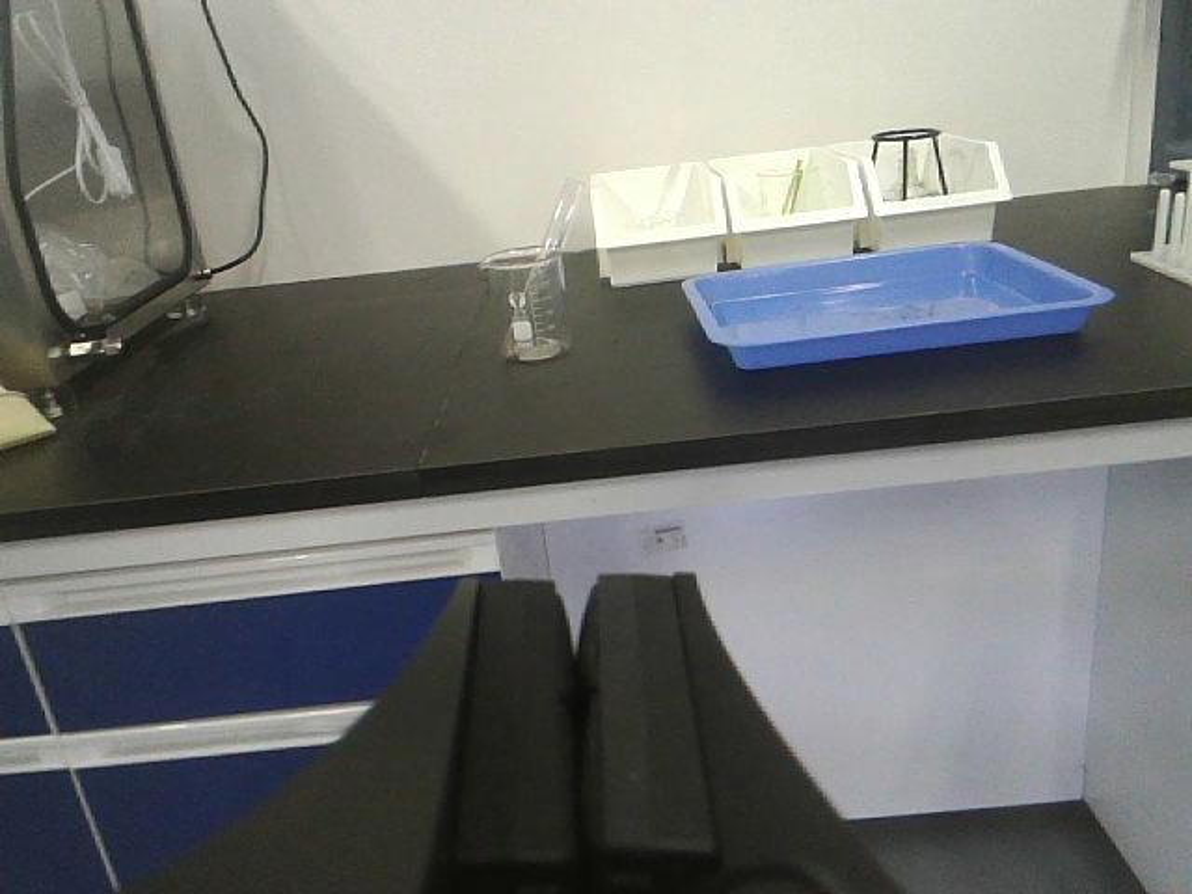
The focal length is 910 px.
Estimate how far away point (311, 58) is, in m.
1.270
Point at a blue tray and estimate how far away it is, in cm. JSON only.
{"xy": [958, 293], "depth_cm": 91.2}
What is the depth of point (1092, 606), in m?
1.110
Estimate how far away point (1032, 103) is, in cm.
125.4
